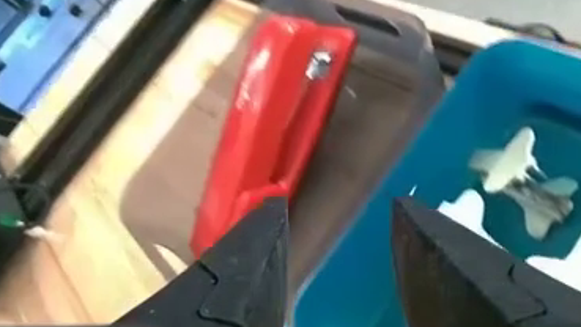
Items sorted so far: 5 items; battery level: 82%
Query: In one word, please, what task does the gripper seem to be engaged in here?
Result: Picking
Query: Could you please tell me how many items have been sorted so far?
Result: 5 items
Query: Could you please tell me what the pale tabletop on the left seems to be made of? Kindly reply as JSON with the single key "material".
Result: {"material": "wood"}
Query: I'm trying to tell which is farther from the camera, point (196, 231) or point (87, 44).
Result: point (87, 44)
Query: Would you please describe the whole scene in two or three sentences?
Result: A dark two-fingered gripper reaches in from the bottom of a slightly blurry view of a tabletop. A glossy red object that looks like a stapler lies on a brownish-grey board or tray. To the right is a teal bin holding several white and greyish pieces.
